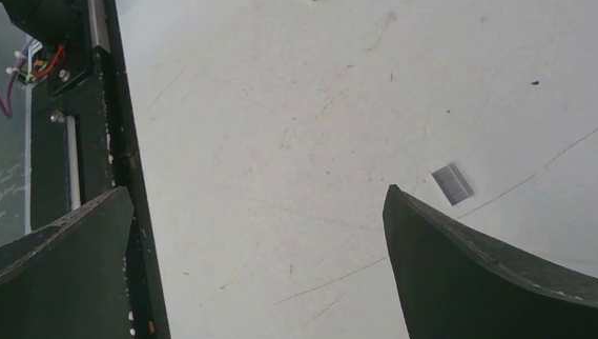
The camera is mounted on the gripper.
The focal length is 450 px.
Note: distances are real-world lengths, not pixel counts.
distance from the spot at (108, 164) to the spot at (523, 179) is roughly 372mm
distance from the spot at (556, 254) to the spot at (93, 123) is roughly 446mm
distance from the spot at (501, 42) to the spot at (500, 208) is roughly 121mm
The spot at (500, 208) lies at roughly 291mm from the camera.
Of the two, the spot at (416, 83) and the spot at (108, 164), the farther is the spot at (108, 164).
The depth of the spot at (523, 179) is 291mm.
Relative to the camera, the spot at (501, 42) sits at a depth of 327mm.
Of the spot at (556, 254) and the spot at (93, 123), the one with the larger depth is the spot at (93, 123).
